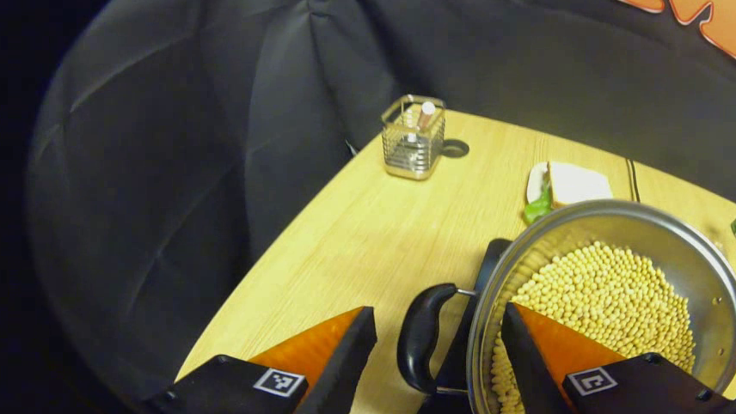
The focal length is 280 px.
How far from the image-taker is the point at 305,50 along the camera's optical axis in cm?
55.3

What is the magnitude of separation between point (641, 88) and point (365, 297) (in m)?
0.558

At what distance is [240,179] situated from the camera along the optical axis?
575mm

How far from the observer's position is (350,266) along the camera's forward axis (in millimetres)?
338

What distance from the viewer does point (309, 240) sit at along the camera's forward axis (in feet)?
1.251

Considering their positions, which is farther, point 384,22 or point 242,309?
point 384,22

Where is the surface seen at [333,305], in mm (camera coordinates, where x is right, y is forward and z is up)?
(-45, 303, -129)

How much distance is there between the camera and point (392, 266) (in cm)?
32.4

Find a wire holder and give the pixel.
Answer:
(413, 138)

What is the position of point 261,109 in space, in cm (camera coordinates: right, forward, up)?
(-25.3, 55.8, 24.2)

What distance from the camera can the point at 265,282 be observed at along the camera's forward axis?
34.6 cm

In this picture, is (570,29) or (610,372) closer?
(610,372)

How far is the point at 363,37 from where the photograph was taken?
0.470 m

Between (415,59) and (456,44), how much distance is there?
97 millimetres

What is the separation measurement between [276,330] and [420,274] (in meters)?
0.195

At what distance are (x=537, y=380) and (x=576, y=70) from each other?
0.483 m

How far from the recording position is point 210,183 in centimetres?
51.6

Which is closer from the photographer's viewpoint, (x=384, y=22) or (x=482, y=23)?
(x=482, y=23)
